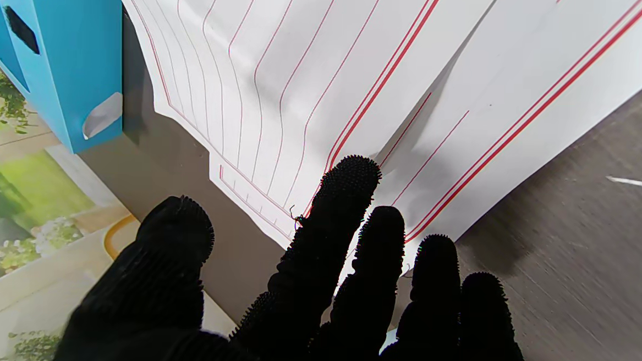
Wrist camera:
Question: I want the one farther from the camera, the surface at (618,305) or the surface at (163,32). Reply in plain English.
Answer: Depth comparison of the surface at (618,305) and the surface at (163,32): the farther is the surface at (163,32).

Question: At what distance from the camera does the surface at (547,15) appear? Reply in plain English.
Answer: From where the picture was taken, the surface at (547,15) is about 9.0cm away.

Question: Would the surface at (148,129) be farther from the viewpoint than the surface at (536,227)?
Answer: yes

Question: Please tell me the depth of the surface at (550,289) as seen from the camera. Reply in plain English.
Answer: The range from the camera to the surface at (550,289) is 13.6cm.

